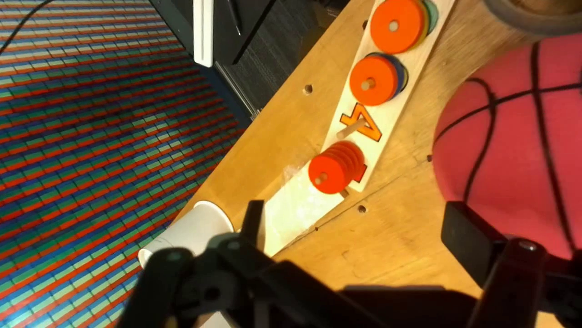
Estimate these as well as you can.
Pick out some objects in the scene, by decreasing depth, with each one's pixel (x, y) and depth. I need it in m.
1. white paper cup: [193, 231], 0.450 m
2. light wooden block: [298, 205], 0.365 m
3. orange wooden ring: [356, 150], 0.300 m
4. orange wooden ring: [350, 164], 0.286 m
5. orange wooden ring: [337, 171], 0.276 m
6. orange wooden ring: [380, 69], 0.245 m
7. wooden counting toy: [400, 36], 0.228 m
8. orange wooden ring: [397, 26], 0.227 m
9. gray tape roll: [552, 19], 0.206 m

